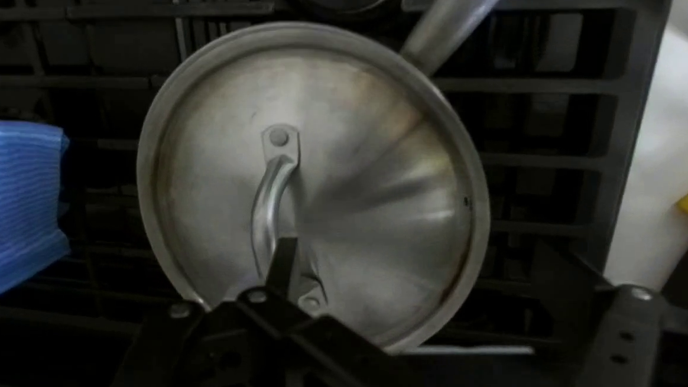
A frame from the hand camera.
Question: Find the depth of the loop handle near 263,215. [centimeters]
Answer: 19.2 cm

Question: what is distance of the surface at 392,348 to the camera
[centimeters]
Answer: 24.0 cm

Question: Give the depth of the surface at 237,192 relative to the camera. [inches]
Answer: 9.2 in

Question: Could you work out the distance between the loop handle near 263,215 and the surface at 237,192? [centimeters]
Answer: 4.9 cm

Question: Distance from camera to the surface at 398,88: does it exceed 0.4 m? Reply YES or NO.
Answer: NO

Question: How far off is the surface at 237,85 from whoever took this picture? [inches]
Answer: 8.7 in

